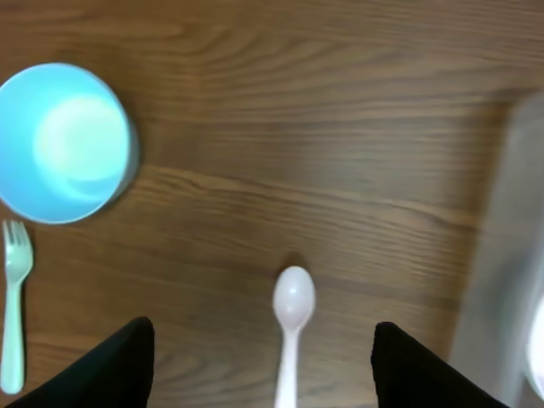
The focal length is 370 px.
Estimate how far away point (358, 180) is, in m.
0.302
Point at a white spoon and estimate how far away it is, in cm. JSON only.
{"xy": [291, 312], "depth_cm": 30.3}
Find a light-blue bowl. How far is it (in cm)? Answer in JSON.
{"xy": [56, 143], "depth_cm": 31.9}
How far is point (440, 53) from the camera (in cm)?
29.2
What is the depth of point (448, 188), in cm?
29.6
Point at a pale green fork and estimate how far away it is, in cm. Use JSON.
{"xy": [13, 306], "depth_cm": 32.6}
